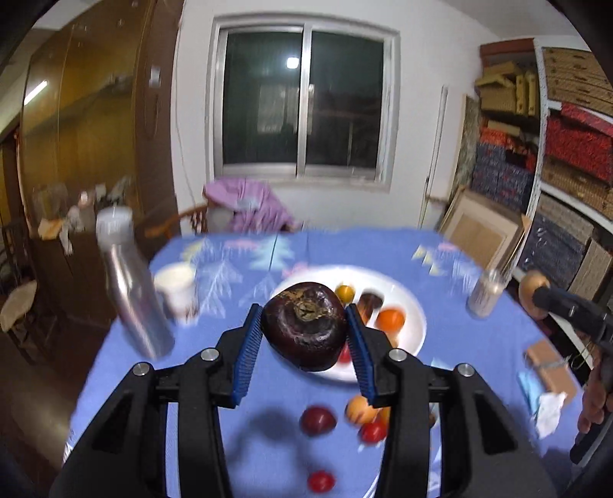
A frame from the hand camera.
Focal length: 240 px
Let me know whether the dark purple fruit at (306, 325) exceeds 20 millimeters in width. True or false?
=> true
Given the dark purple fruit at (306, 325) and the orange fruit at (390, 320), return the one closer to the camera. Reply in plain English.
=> The dark purple fruit.
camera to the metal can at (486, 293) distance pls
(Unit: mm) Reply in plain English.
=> The camera is 358 millimeters from the metal can at (486, 293).
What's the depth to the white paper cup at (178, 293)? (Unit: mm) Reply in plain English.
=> About 326 millimeters.
